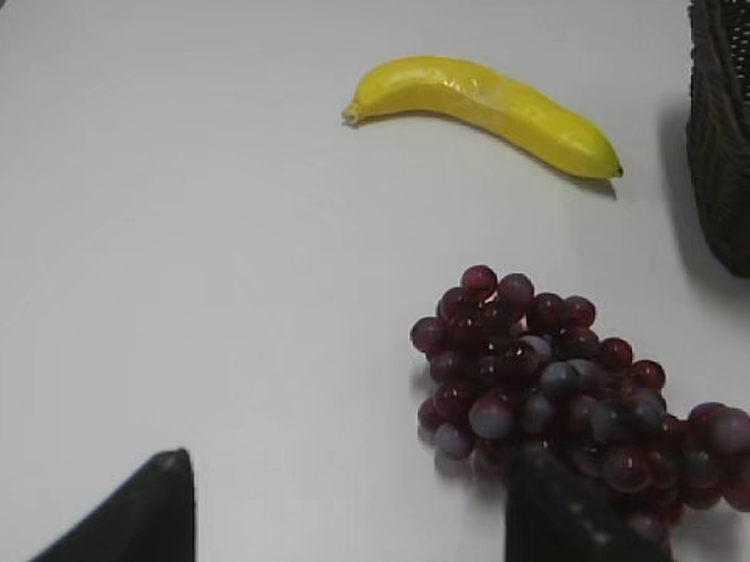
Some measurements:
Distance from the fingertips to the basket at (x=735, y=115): 38.1 cm.
